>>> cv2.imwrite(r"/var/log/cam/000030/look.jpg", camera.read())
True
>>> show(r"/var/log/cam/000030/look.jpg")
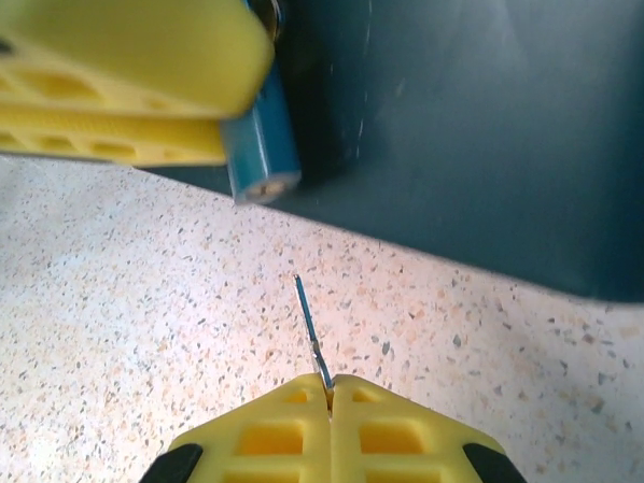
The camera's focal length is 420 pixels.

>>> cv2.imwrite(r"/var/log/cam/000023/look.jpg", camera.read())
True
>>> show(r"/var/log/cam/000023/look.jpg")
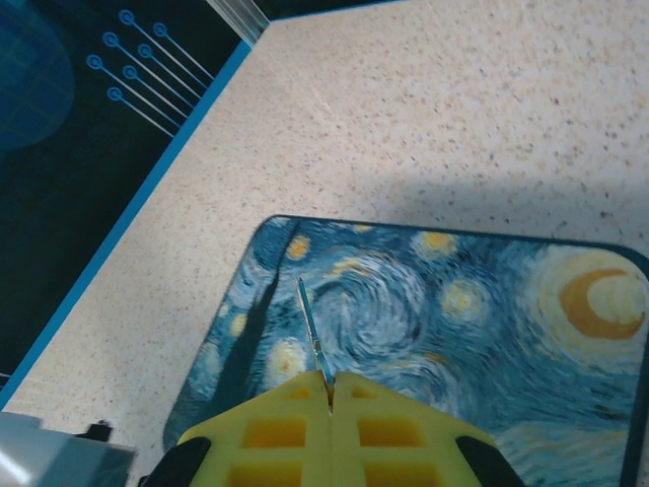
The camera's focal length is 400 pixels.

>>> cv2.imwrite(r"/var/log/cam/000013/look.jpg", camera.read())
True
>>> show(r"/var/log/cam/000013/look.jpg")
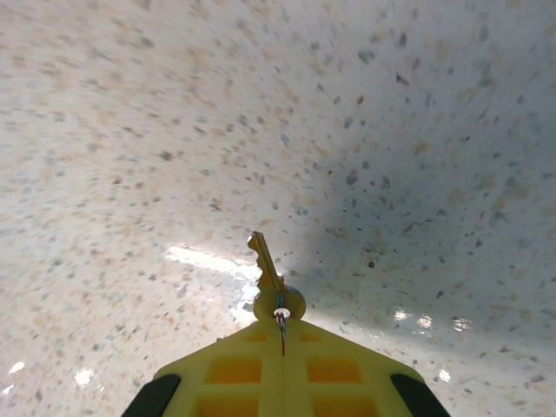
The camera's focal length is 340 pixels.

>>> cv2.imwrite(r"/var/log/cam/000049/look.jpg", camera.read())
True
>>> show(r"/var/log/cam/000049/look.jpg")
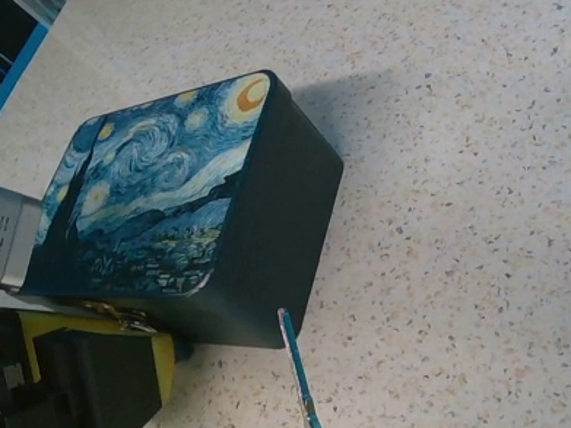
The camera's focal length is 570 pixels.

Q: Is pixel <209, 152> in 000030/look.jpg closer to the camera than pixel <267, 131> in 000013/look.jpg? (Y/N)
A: Y
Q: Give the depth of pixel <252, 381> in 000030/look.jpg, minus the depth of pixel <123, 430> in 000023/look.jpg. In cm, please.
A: -16.0
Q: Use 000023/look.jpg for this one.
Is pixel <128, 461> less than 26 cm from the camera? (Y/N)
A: Y
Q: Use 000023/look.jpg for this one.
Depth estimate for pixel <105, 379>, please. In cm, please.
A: 39.1
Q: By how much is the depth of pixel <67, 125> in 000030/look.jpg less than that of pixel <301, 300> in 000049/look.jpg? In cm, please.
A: 22.7
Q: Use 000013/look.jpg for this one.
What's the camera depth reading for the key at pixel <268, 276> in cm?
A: 11.3
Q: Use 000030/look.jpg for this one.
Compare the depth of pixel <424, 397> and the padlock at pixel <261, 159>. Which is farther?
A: pixel <424, 397>
